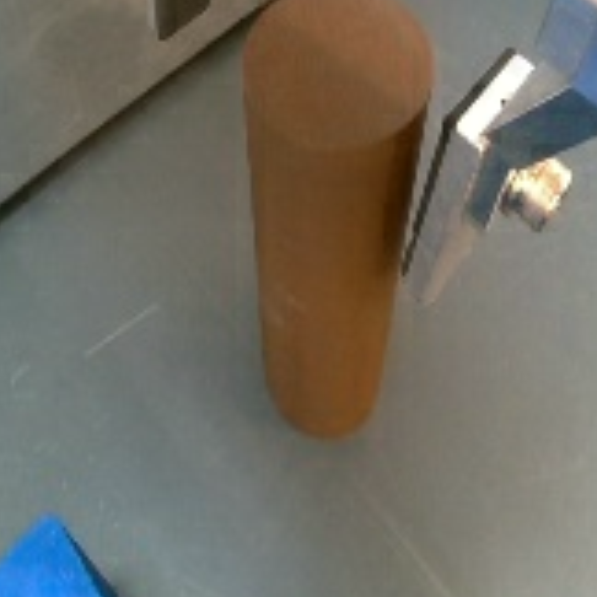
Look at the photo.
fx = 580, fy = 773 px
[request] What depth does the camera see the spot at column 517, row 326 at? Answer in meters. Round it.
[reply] 0.21m.
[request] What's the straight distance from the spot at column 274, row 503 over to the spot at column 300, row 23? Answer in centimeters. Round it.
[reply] 11cm.
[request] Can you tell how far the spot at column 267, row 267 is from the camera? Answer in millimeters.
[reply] 146mm.
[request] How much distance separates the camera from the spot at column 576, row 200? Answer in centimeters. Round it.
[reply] 23cm.
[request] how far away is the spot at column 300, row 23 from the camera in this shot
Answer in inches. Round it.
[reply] 5in.
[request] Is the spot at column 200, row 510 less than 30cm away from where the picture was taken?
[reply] Yes.
